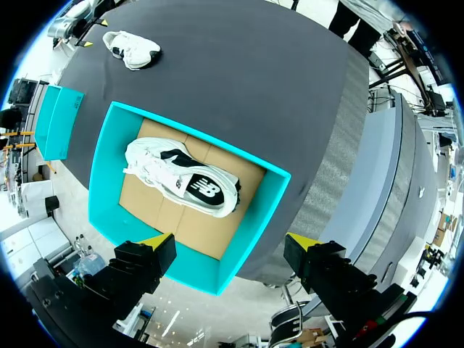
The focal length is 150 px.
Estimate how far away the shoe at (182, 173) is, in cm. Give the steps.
Real size ≈ 9.2 cm
Edges: (168, 199), (192, 158)
Apparent size = √((192 − 168)² + (199 − 158)²) = 48 px
Depth = focal length × real size / apparent size = 150 × 9.2 / 48 = 28.8 cm
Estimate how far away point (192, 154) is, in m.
0.358
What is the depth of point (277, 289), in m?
1.292
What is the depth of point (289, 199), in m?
0.374
